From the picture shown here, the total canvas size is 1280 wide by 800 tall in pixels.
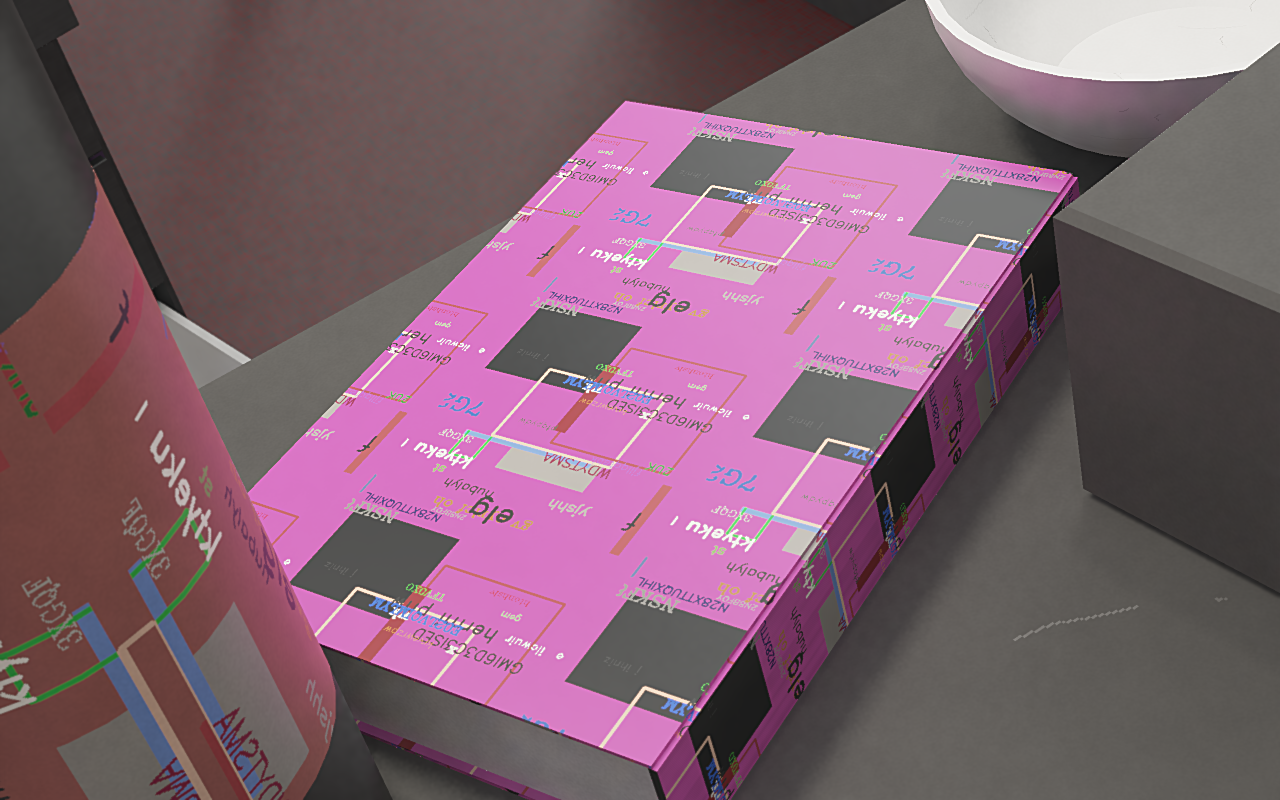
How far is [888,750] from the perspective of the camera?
377 millimetres

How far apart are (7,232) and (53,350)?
0.019m

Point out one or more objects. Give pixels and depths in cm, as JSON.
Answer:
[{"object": "book", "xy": [659, 447], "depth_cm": 41.4}]

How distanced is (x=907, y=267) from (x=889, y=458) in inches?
2.20

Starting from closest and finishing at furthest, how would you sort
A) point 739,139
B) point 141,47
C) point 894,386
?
point 894,386 < point 739,139 < point 141,47

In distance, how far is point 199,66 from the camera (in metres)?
2.438

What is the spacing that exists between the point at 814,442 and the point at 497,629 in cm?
7.4

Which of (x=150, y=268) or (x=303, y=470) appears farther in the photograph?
(x=150, y=268)

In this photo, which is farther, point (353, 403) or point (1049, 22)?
point (1049, 22)

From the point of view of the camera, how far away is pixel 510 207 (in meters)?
2.059

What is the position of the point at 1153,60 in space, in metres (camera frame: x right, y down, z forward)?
(0.131, -0.087, 0.520)

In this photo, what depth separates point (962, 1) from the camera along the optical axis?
1.694 ft

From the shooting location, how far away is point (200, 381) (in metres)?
1.882

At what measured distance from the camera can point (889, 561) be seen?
0.413 metres

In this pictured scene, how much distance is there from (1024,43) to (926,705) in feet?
0.697

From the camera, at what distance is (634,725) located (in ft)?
1.177

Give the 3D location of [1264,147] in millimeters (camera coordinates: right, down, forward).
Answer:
(113, -46, 369)

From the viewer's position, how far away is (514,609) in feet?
1.271
